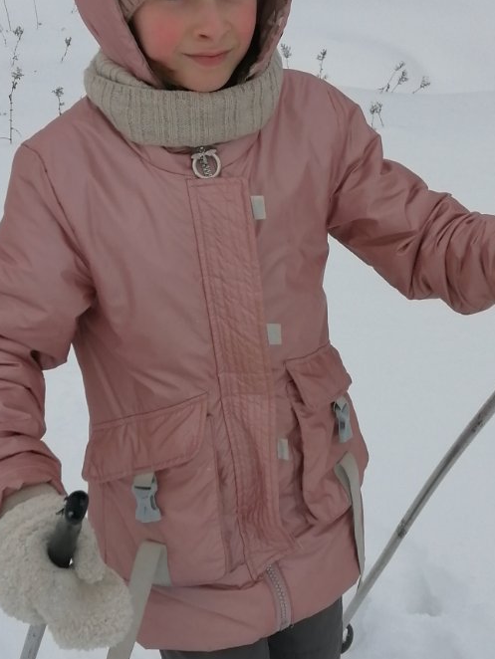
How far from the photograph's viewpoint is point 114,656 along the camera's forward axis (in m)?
1.66

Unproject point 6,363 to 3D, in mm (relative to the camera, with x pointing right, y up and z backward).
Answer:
(-371, -52, -1493)

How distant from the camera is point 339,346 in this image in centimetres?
357

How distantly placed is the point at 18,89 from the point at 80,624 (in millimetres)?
6490

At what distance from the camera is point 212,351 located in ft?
5.26

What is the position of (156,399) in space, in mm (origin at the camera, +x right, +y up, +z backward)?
(-151, -116, -1617)

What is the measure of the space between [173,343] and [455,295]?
0.57 meters

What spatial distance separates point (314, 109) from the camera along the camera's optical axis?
1747 millimetres

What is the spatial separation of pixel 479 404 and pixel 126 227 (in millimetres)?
1868

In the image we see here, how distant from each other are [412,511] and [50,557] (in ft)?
3.39

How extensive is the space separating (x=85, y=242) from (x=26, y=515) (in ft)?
1.46

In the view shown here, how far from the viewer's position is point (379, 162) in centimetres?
183

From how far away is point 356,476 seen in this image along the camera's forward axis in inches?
71.6

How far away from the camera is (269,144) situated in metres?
1.67

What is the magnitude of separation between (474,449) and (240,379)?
4.90 ft

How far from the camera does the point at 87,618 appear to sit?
1.34m

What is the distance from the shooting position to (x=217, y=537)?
162cm

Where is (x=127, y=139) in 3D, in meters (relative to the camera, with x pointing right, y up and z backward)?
(-0.20, 0.32, -1.61)
